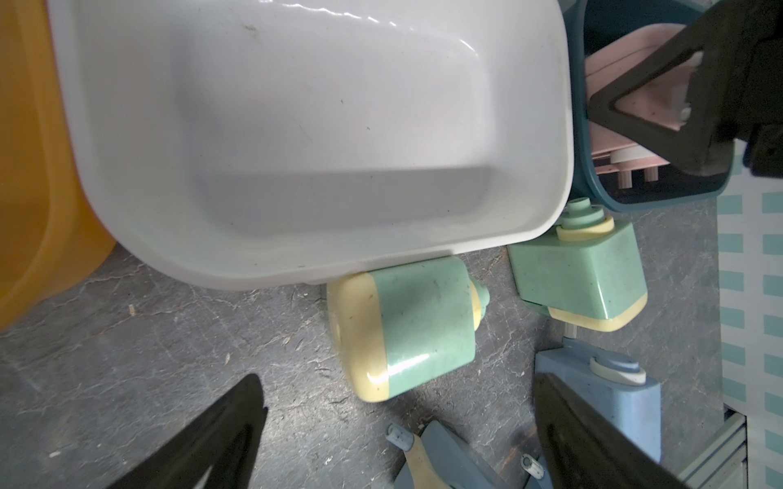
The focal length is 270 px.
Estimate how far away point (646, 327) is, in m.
0.34
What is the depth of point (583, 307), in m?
0.19
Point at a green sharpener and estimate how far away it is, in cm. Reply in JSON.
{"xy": [406, 327], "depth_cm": 11.9}
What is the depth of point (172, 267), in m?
0.10
